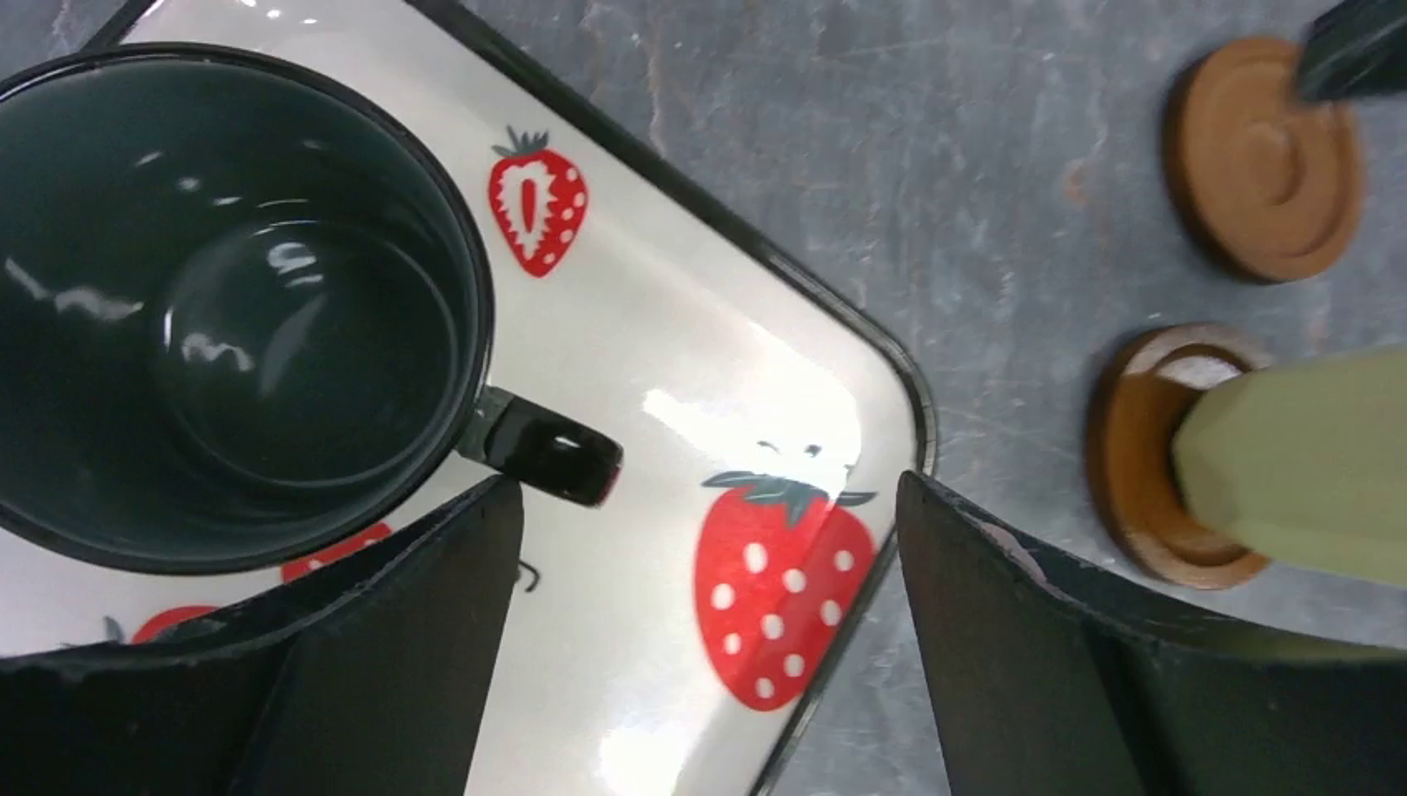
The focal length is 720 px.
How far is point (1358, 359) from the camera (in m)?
0.234
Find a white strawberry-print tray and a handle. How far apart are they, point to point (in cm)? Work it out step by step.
White strawberry-print tray: at (676, 339), depth ≈ 23.3 cm
Handle: at (525, 440), depth ≈ 13.9 cm
Gap in the image plane ≈ 3.7 cm
Depth gap = 23.3 − 13.9 = 9.4 cm
Total distance = √(gap in the image plane² + depth gap²) = √(3.7² + 9.4²) = 10.1 cm
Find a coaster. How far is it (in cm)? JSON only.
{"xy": [1180, 360], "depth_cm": 29.1}
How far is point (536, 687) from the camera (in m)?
0.215
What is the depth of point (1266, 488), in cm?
24.5
